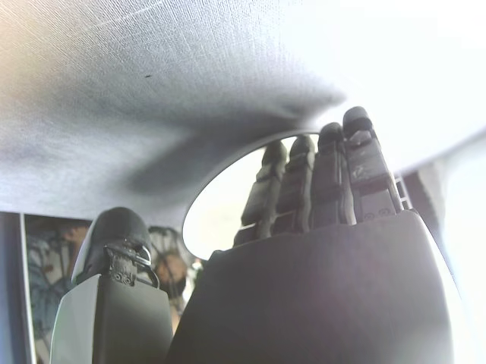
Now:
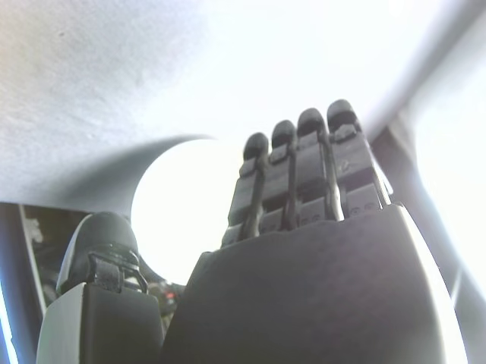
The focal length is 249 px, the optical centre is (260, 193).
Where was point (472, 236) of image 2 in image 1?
out of view
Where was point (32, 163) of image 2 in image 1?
[71, 182]
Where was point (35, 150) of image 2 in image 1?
[79, 173]
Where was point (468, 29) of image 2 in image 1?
out of view
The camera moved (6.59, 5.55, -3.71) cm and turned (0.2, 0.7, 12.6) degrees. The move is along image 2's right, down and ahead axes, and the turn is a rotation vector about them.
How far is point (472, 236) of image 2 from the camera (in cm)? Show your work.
Same point in image 1: out of view, so can't triangulate
Depth ~ 56.9 cm
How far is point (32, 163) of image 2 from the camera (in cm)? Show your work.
Same point in image 1: (71, 182)
Lens distortion: small
With the camera's turn undone = (71, 182) rotated by (-0.2, -0.7, -12.6) degrees = (68, 225)
Shift in y = 225 - 163 = 62 px
Pixels from centre = 225 - 193 = 32 px
Depth = (focal length * move down - pixels from centre * move ahead) / shift = (249 * 5.55 - 32 * (-3.71)) / 62 = (1381.95 - (-118.72)) / 62 = 1500.67 / 62 = 24.2 cm
